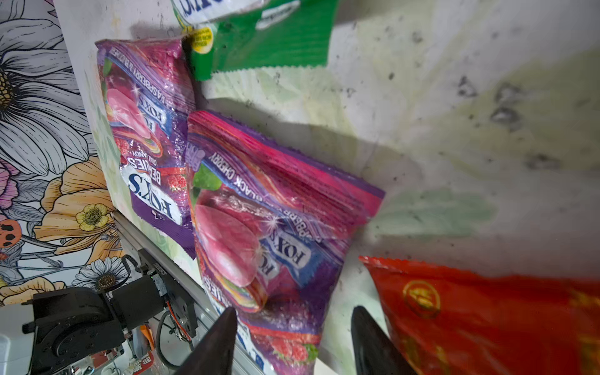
The along-axis distance from the fingertips to the purple packet located at [142, 68] works out to 9.0 centimetres.
The green packet located at [280, 35] lies ahead of the gripper tips, along the gripper axis, by 3.3 centimetres.
The up/down move of the end effector in its own frame that lines it up with the green packet located at [280, 35] is 10.3 centimetres up.
In the wrist view, the vertical jog that puts the tool tip in line with the purple packet located at [142, 68] is 9.6 centimetres up.
From the fingertips, the distance to the orange-red packet located at [469, 323] comes to 6.4 centimetres.
